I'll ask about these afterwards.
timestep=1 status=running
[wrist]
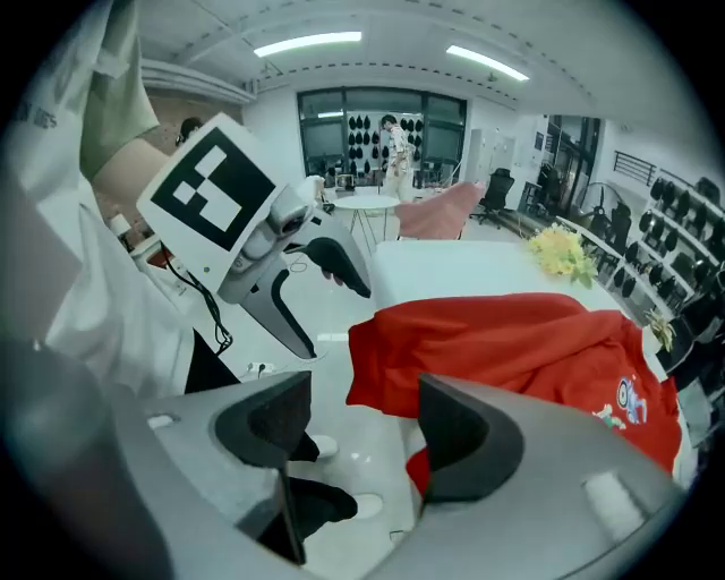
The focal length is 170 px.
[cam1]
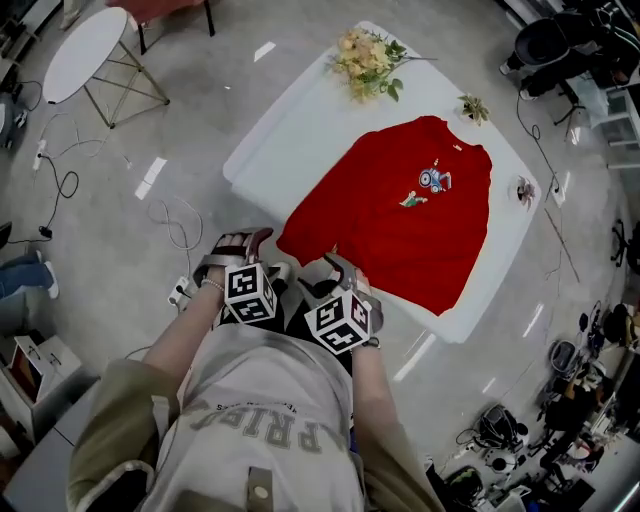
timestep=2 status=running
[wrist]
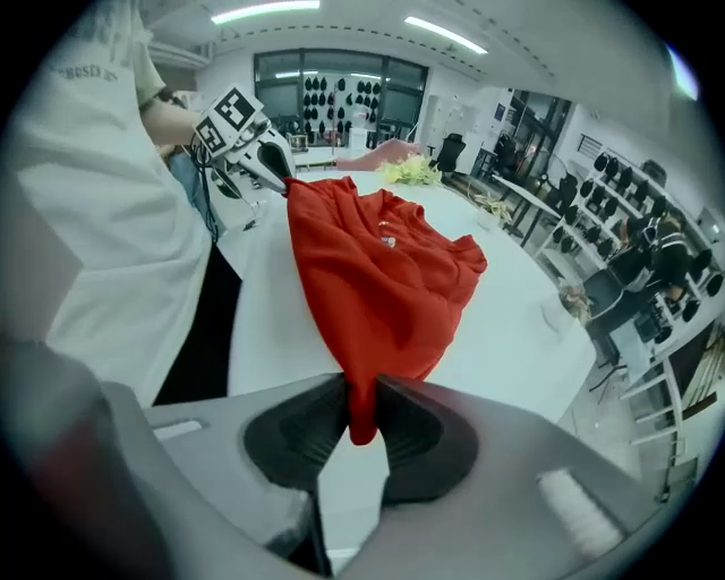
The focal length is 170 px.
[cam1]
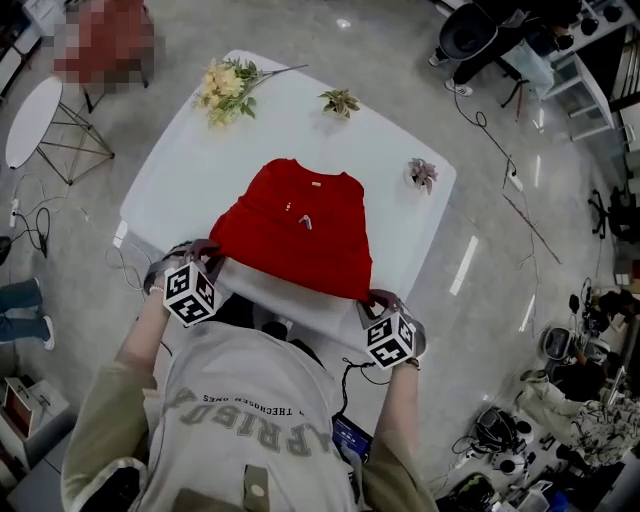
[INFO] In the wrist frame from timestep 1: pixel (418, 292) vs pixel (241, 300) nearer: pixel (241, 300)
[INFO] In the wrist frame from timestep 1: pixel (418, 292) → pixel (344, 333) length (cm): 100.2
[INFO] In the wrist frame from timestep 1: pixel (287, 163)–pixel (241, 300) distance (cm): 425.9
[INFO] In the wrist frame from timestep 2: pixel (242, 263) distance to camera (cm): 135.1
